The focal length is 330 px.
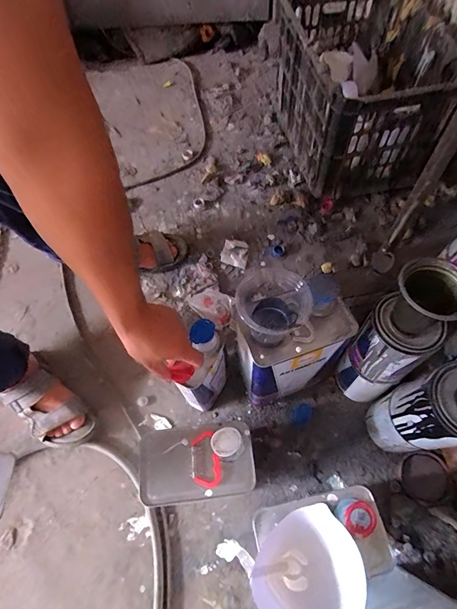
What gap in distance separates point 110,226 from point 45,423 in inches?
20.20

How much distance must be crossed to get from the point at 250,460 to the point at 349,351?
0.271 metres

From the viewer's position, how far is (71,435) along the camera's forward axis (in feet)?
2.105

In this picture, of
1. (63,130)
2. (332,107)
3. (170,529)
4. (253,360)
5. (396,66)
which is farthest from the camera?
(396,66)

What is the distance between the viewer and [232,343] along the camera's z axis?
0.743 meters

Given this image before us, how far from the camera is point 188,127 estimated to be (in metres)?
1.121

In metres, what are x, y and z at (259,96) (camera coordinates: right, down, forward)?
(0.108, -0.699, 1.183)

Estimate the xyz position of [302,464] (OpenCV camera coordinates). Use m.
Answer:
(0.148, 0.317, 0.628)

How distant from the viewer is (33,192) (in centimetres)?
28.9

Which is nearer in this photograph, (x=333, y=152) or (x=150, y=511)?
(x=150, y=511)

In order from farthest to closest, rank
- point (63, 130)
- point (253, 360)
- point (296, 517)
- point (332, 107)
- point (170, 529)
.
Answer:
point (332, 107)
point (170, 529)
point (253, 360)
point (296, 517)
point (63, 130)

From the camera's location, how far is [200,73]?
4.170ft

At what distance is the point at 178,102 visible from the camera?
1190 mm

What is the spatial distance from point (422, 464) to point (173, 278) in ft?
2.263

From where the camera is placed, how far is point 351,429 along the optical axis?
656 millimetres

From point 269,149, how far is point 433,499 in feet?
3.315

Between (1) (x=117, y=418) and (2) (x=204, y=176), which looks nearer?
(1) (x=117, y=418)

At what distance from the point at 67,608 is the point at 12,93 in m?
0.738

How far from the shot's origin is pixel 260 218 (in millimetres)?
950

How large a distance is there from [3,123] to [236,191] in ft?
2.612

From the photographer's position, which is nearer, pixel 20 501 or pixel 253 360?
pixel 253 360

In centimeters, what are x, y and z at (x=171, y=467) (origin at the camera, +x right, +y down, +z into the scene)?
(-8.8, 25.7, 51.1)

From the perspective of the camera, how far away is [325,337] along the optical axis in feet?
1.597
